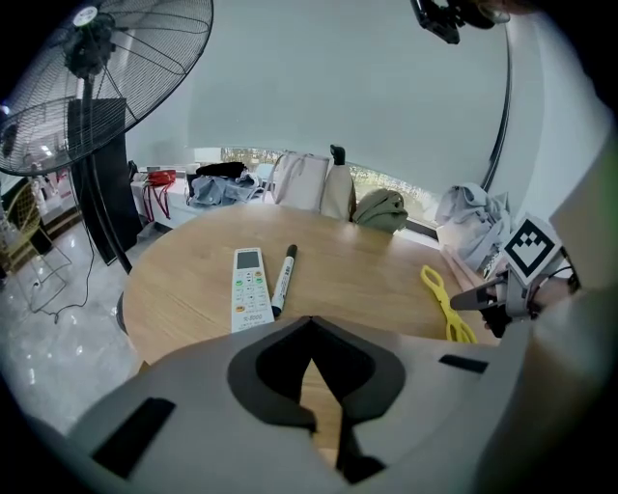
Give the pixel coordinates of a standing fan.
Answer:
[97,77]

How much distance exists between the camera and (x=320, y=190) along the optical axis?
0.460 meters

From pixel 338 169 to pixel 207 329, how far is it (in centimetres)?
46.9

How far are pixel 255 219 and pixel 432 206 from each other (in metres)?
1.026

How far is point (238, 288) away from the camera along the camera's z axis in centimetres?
16.9

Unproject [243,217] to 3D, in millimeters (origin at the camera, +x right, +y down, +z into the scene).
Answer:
(-173, -81, 374)

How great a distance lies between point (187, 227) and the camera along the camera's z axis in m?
0.290

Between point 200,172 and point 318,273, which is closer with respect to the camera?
point 318,273

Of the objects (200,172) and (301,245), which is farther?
(200,172)

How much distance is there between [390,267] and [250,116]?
0.859 m

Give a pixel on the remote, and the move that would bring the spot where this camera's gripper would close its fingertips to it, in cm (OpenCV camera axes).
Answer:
(248, 287), offset (-8.2, -0.3, 6.3)

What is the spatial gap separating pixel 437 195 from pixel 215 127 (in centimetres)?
123.8

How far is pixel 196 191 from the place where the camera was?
560 millimetres

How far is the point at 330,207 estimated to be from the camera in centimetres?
49.0

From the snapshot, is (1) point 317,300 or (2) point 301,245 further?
(2) point 301,245

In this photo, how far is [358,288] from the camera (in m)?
0.232

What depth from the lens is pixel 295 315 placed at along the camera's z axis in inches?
6.90

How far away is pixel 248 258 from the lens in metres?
0.222

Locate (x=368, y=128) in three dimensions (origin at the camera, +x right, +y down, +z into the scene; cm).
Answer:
(26.7, -51.8, 50.3)
